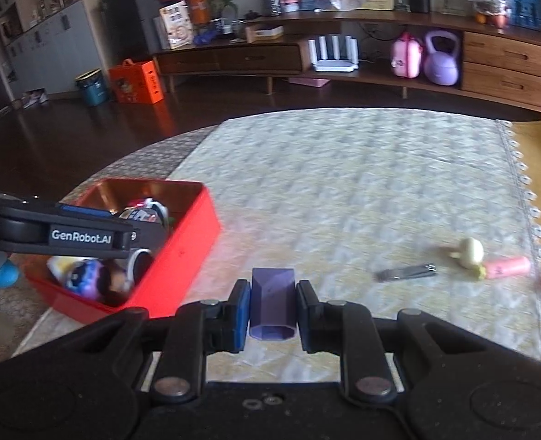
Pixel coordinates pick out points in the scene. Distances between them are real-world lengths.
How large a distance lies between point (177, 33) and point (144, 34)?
25.8cm

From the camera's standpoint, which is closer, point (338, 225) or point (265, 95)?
point (338, 225)

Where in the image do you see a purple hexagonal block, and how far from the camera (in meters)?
(271, 298), 0.131 meters

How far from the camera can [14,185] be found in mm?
1817

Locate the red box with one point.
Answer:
[195,243]

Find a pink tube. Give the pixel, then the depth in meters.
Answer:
[509,267], 0.274 meters

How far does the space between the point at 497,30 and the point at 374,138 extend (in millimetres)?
1256

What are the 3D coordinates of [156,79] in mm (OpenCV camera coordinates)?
(-807, -976, 2175)

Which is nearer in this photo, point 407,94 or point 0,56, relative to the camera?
point 407,94

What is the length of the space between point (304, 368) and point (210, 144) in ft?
1.389

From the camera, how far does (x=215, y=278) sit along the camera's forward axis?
0.354 m

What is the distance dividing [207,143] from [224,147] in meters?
0.040

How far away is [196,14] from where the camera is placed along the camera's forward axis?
203.8cm

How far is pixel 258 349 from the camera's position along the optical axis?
283 millimetres

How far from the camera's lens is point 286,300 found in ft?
0.428

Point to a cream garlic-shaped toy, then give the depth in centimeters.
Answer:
(470,250), 29.4 centimeters

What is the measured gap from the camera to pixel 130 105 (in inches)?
92.11

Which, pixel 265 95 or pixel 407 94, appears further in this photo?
pixel 265 95

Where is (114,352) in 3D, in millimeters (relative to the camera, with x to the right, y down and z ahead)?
(-35, 30, 67)

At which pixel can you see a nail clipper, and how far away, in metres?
[408, 274], 0.310 metres

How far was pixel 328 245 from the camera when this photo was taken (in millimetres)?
362

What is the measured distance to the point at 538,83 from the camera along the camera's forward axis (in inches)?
42.71
